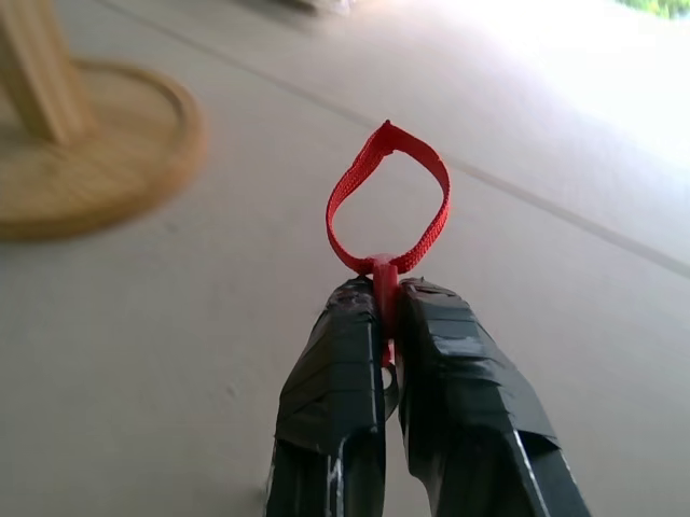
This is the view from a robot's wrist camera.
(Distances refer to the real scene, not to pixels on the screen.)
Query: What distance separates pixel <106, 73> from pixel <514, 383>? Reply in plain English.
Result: Pixel <514, 383> lies at a distance from pixel <106, 73> of about 274 mm.
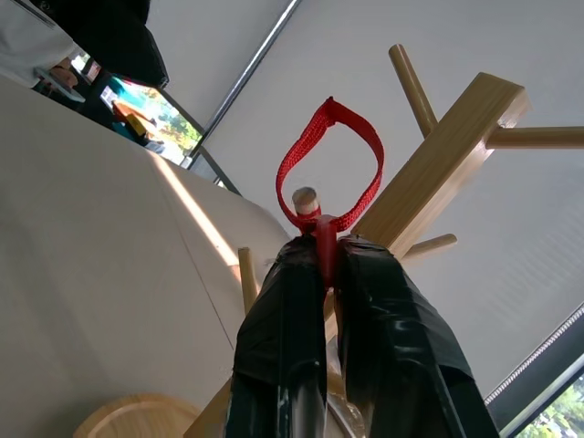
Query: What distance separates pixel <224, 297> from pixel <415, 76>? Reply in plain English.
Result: Pixel <415, 76> lies at a distance from pixel <224, 297> of about 345 mm.
